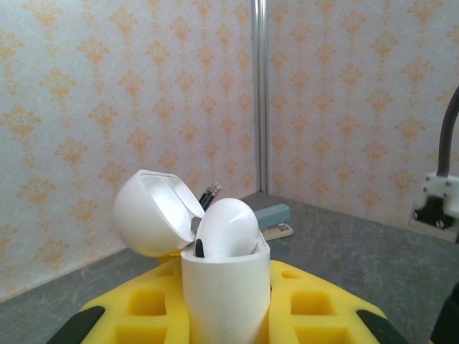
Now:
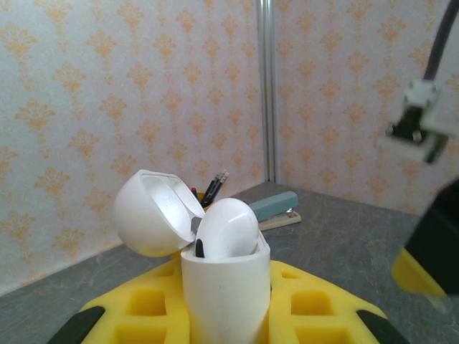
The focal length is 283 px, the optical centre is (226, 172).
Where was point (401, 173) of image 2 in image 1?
[393, 187]
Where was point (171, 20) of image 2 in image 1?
[165, 28]
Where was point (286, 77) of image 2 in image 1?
[280, 88]
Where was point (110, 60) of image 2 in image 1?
[101, 67]
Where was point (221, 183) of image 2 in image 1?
[212, 196]
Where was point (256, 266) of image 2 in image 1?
on the gripper
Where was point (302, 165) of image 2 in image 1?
[294, 176]
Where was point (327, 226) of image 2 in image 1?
[319, 240]
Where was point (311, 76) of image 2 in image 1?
[305, 87]
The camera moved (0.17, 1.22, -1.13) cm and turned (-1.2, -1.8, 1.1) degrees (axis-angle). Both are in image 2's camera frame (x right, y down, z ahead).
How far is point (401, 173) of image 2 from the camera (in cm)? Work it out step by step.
In image 1: (393, 187)
Lens distortion: small
Without the rotation = (393, 187) rotated by (1.2, 1.8, -1.1) degrees = (405, 178)
Disparity in y = 178 - 173 = 5 px, too small to triangulate
Depth: about 68.3 cm
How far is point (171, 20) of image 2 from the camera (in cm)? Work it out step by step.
In image 1: (165, 28)
Lens distortion: small
Without the rotation = (165, 28) rotated by (1.2, 1.8, -1.1) degrees = (171, 23)
Disparity in y = 23 - 20 = 3 px, too small to triangulate
Depth: about 64.8 cm
